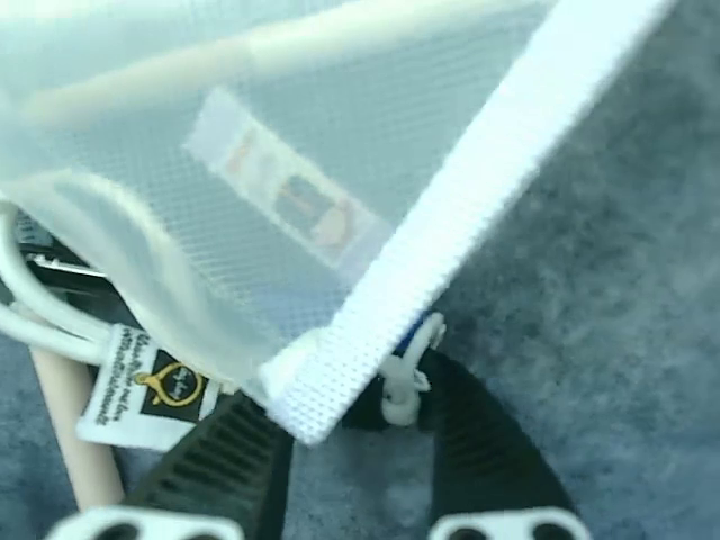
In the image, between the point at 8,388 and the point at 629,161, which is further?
the point at 8,388

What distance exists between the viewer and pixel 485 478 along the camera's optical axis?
8.6 cm

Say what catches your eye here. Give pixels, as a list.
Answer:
- translucent white mesh pouch (281, 135)

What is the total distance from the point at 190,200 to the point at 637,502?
0.13 metres

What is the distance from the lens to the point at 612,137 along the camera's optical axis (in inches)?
4.08

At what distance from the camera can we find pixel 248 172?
0.396 feet

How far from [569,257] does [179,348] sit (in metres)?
0.09

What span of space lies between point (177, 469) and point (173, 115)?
0.258 ft

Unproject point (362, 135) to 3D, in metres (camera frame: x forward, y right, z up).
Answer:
(0.113, -0.002, 0.030)

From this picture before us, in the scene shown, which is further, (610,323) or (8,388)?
(8,388)

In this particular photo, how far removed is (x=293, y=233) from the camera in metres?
0.12

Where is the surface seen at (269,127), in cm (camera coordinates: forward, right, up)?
(11.7, -2.4, 3.3)

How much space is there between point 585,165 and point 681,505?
86mm

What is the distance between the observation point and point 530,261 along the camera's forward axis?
11.4 cm

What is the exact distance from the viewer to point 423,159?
112 mm

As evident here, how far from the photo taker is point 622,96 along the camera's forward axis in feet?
0.33

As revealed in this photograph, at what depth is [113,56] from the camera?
11.8 centimetres

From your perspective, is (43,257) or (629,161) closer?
(629,161)
